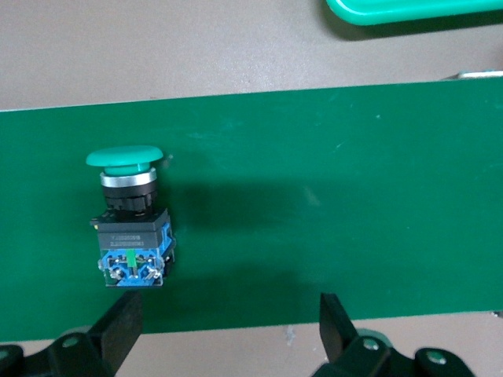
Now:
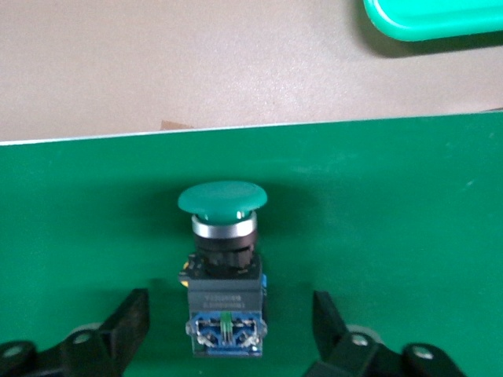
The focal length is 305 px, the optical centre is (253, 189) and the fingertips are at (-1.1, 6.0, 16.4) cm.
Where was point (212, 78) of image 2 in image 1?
[194, 59]
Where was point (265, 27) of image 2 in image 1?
[240, 13]
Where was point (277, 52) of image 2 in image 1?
[251, 35]
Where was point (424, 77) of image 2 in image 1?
[380, 58]
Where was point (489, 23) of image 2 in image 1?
[429, 10]
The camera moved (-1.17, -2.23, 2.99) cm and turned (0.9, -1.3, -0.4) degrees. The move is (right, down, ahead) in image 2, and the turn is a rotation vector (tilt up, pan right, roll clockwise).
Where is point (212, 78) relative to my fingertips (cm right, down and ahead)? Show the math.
Match in image 1: (194, 59)
Lens distortion: small, but the shift is too small to rely on once the turn is undone
Depth by eye ≈ 21.4 cm
Right of the camera = (x - centre x) × depth / focal length = (212 - 253) × 21.4 / 305 = -2.9 cm
Down from the camera = (y - centre y) × depth / focal length = (78 - 189) × 21.4 / 305 = -7.8 cm
Offset = (right, down, depth) - fingertips = (-2.9, -7.8, 21.4) - (-1.1, 6.0, 16.4) = (-1.8, -13.8, 5.0) cm
Between the fingers? no
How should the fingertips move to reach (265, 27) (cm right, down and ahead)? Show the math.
Match in image 1: (240, 13)
Lens distortion: small
Without the rotation = (240, 13) rotated by (-0.9, 1.3, 0.4) degrees = (248, 19)
Disparity in x = 248 - 265 = -17 px
Pixels from centre = 248 - 253 = -5 px
Depth = (focal length × move right - pixels from centre × move ahead) / disparity = (305 × (-1.17) - (-5) × 2.99) / (-17) = (-356.85 - (-14.95)) / (-17) = -341.9 / (-17) = 20.1 cm
Right of the camera = (x - centre x) × depth / focal length = (265 - 253) × 20.1 / 305 = 0.8 cm
Down from the camera = (y - centre y) × depth / focal length = (27 - 189) × 20.1 / 305 = -10.7 cm
Offset = (right, down, depth) - fingertips = (0.8, -10.7, 20.1) - (-1.1, 6.0, 16.4) = (1.9, -16.7, 3.7) cm
Between the fingers? no
